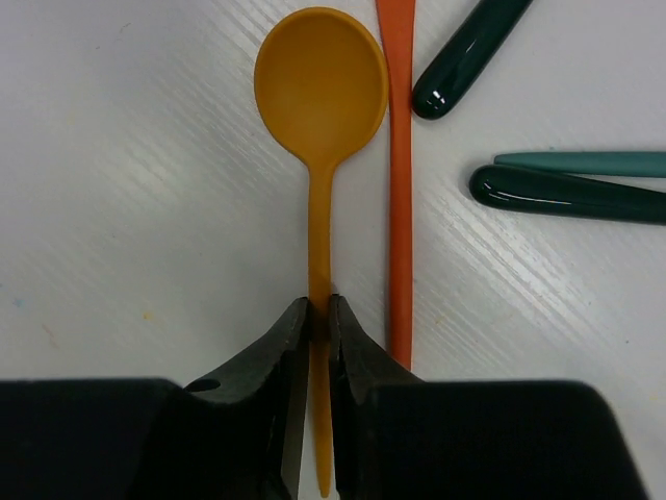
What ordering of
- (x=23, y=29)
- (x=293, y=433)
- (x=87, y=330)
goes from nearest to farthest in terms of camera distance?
(x=293, y=433)
(x=23, y=29)
(x=87, y=330)

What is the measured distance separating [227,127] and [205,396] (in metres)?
0.097

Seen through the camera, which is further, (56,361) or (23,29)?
(56,361)

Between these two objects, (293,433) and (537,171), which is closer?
(293,433)

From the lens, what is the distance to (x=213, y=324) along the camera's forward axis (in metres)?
0.151

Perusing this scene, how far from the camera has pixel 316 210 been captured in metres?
0.136

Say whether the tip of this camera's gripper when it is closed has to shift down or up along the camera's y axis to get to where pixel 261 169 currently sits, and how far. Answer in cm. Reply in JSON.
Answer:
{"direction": "up", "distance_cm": 4.7}

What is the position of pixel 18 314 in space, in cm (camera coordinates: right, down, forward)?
(-11.8, 2.3, 15.2)

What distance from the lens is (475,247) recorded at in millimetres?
142

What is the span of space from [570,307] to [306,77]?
12.1 centimetres

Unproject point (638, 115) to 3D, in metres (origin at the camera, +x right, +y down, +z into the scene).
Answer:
(0.098, -0.045, 0.132)

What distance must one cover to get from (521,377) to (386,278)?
6.4cm

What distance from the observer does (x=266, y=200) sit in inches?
5.52

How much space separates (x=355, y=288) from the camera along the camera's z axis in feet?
0.480

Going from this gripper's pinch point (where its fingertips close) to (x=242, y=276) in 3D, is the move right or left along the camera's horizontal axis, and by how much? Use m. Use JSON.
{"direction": "left", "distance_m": 0.028}

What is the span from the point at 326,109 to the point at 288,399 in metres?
0.087

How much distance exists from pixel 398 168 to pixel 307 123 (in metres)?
0.032

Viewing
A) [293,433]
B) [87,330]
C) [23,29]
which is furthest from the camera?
[87,330]

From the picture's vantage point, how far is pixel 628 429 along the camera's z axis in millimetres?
156

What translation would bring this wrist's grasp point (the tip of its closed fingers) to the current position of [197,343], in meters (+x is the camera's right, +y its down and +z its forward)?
(-0.046, 0.014, 0.003)

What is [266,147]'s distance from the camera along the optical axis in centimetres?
13.6

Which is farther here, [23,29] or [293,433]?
[23,29]

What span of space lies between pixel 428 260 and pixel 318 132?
0.187 feet

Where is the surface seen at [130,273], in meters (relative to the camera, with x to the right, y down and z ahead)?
(-0.073, 0.007, 0.147)

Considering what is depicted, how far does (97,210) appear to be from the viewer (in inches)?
5.60

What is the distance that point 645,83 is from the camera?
13.0cm

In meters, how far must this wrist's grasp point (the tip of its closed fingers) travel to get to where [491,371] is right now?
0.068
